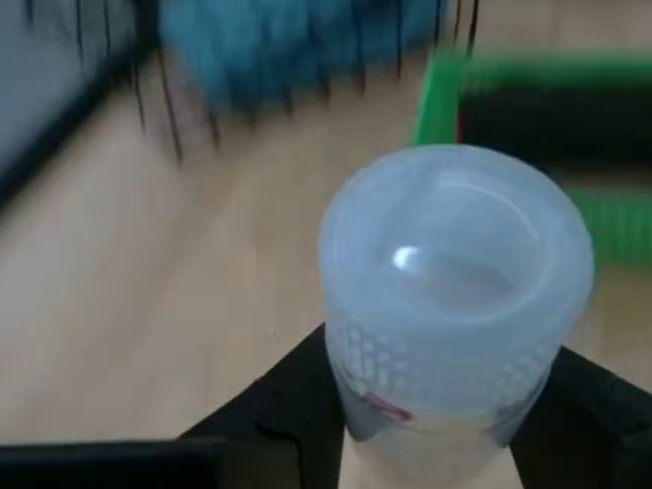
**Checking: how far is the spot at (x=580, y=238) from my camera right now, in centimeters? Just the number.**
6.4

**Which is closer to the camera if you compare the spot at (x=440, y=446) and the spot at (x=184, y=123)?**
spot at (x=440, y=446)

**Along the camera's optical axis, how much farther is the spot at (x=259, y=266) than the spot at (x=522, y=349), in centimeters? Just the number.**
22.0

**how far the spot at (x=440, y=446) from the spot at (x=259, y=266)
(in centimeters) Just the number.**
21.4

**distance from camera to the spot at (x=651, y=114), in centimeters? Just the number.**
21.0

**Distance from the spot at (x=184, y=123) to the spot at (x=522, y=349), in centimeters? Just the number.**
35.0

